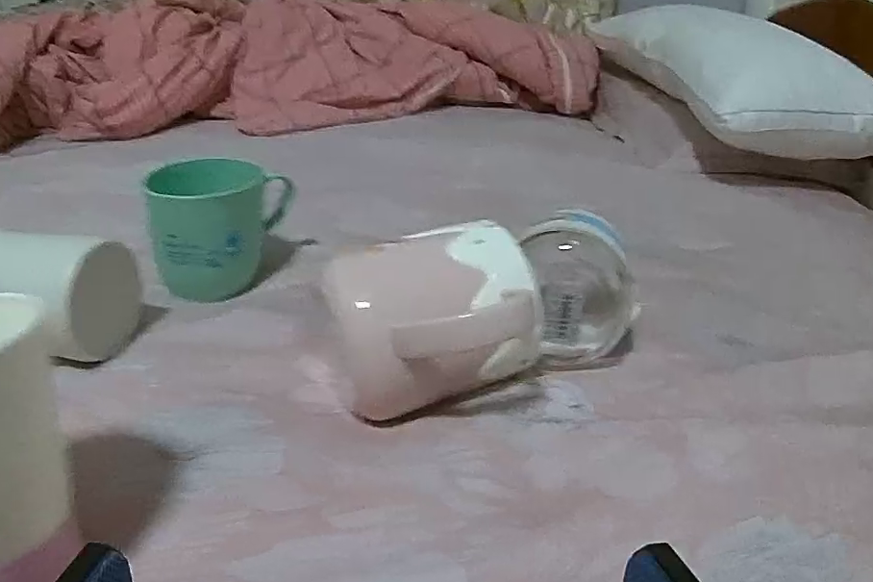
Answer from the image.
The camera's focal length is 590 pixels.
Relative to the pink mug at pixel (436, 313), which way is the plain white mug at pixel (83, 283) in the photo: right or left? Answer: left
To bring the pink mug at pixel (436, 313) to the green cup, is the motion to the right or to the left in the image? Answer: left
Taking the pink mug at pixel (436, 313) as the starting point, is the green cup up or down in the frame? Answer: up
Looking at the gripper camera image, is the pink mug at pixel (436, 313) wider than 200 millimetres? Write 1 for yes and 0 for no. Answer: 0
